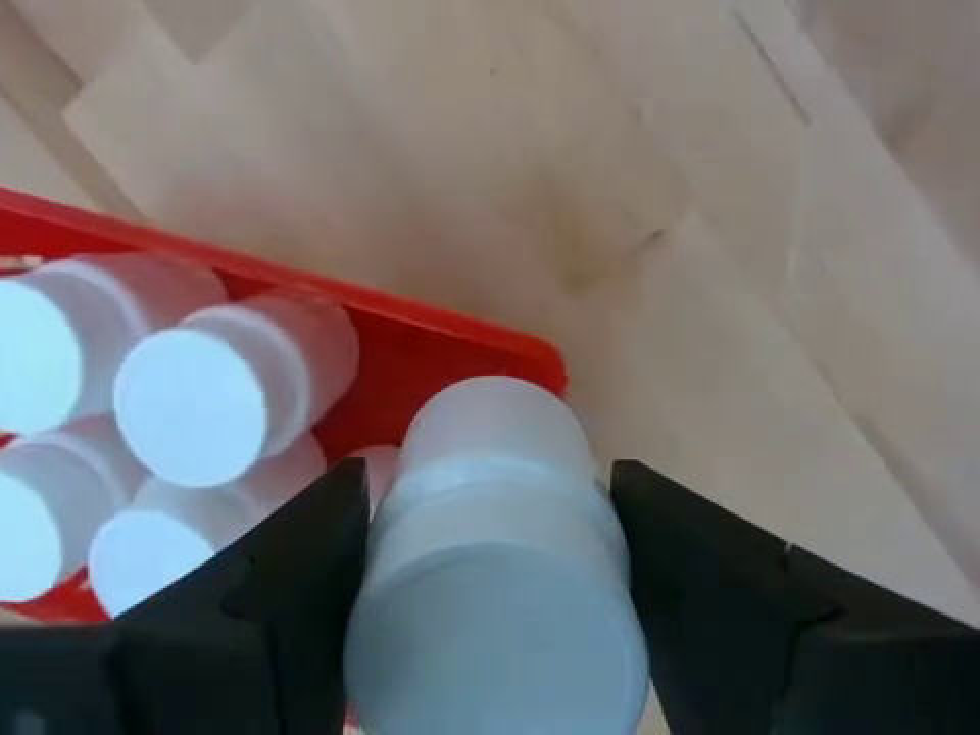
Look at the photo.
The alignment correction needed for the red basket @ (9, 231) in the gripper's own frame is 113 millimeters left and 33 millimeters up.
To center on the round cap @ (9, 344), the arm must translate left.
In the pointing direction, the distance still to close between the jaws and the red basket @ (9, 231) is 65 millimeters.
